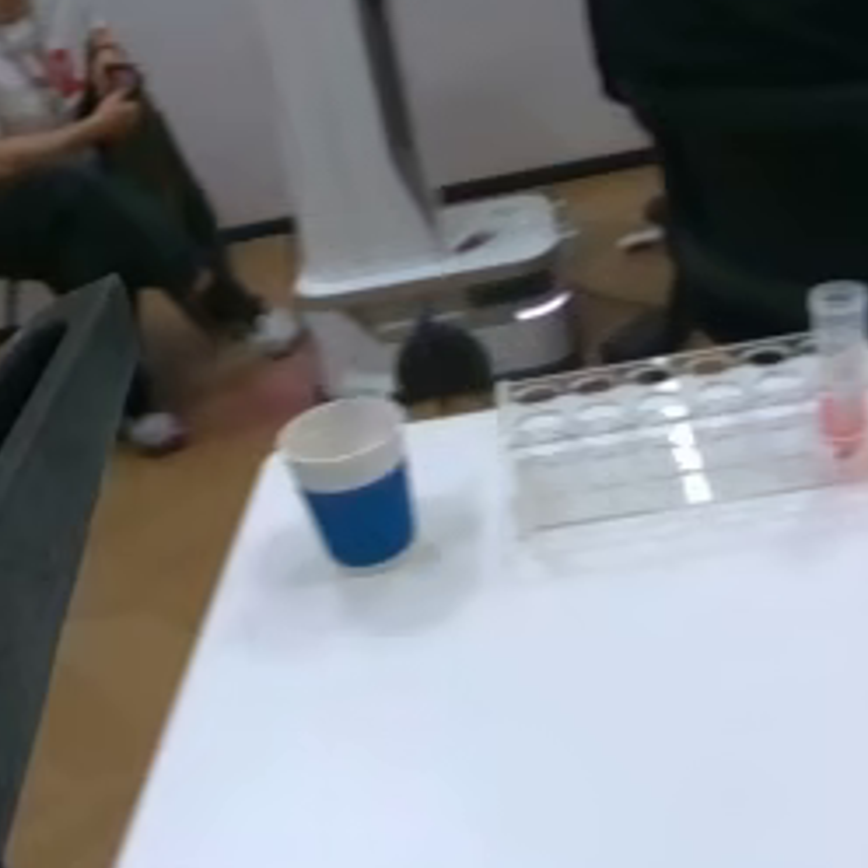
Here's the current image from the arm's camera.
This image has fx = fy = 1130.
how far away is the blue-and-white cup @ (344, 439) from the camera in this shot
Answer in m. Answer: 0.72
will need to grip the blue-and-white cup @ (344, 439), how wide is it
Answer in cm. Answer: 6
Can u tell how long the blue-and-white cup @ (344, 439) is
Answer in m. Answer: 0.10
